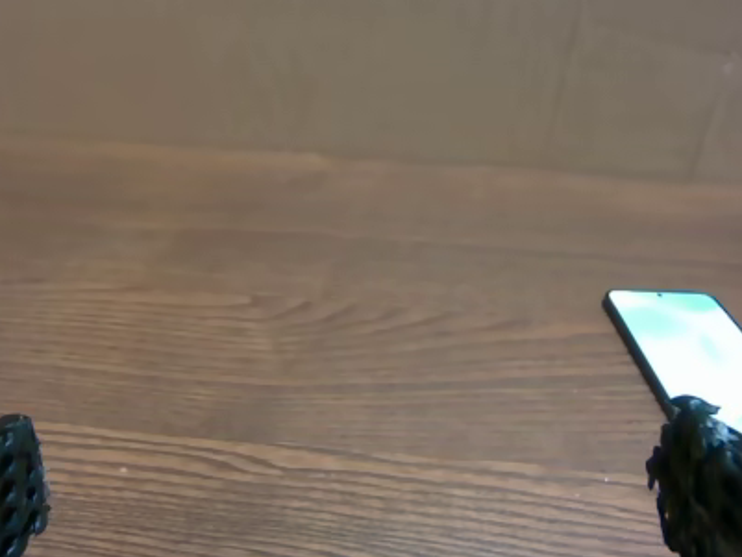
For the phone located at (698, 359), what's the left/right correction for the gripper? Right: 21.8 centimeters
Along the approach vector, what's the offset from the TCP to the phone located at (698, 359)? 21.5 centimeters
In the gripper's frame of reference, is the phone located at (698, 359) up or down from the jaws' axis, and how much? Down: 15.1 centimeters
